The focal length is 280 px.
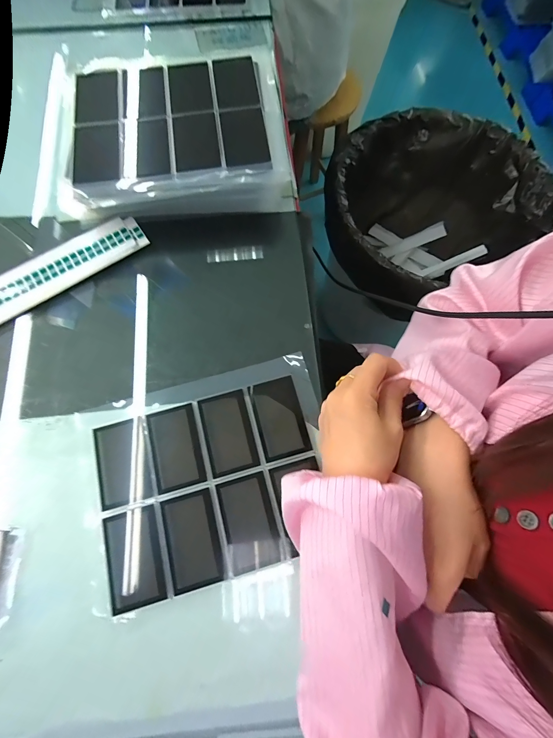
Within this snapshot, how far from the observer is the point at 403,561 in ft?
0.615

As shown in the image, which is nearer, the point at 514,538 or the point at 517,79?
the point at 514,538

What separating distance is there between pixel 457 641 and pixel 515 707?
51mm

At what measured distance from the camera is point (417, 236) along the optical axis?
91.8 cm

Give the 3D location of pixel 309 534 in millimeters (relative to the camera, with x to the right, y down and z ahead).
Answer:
(28, 141, 237)

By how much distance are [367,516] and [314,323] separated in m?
0.217

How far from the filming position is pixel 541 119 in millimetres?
1380

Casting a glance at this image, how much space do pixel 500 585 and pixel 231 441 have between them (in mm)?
246

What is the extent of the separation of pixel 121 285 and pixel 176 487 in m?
0.256

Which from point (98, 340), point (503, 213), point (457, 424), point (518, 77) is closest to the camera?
point (457, 424)

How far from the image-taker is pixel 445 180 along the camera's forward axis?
78.5 centimetres

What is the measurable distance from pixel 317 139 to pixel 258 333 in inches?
48.83

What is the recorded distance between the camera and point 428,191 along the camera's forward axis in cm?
81.4

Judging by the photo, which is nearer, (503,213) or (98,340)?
(98,340)

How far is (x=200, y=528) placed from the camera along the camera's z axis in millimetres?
276

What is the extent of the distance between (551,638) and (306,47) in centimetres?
107.7

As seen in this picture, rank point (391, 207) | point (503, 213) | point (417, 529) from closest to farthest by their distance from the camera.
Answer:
point (417, 529)
point (503, 213)
point (391, 207)

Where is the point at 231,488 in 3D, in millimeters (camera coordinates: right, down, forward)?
(-47, 123, 286)

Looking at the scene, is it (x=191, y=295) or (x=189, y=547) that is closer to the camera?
(x=189, y=547)

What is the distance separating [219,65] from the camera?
0.357 meters

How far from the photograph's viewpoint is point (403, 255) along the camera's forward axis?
942 millimetres

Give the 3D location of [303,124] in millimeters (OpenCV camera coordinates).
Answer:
(83, -760, 861)

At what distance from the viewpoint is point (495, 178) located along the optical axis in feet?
2.373
